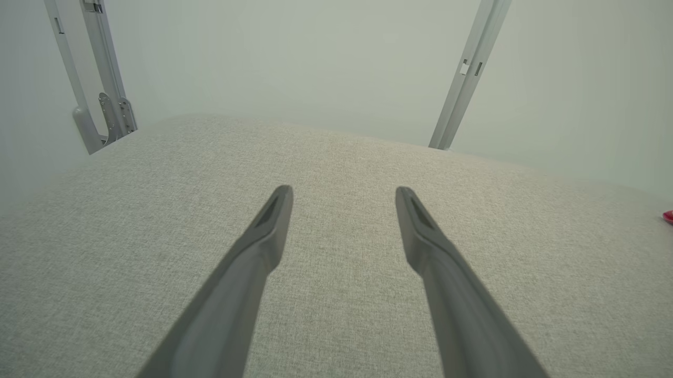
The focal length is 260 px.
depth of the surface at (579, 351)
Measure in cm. The camera is 19.1 cm from the surface at (579, 351).
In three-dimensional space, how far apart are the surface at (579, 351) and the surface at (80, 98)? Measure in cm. About 107.9 cm.
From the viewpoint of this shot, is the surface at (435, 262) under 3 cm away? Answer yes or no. No
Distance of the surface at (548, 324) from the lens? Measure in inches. The depth is 8.1 in.
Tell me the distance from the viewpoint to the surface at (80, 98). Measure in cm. It's roughly 66.7 cm from the lens.
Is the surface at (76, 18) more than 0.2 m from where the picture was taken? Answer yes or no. Yes
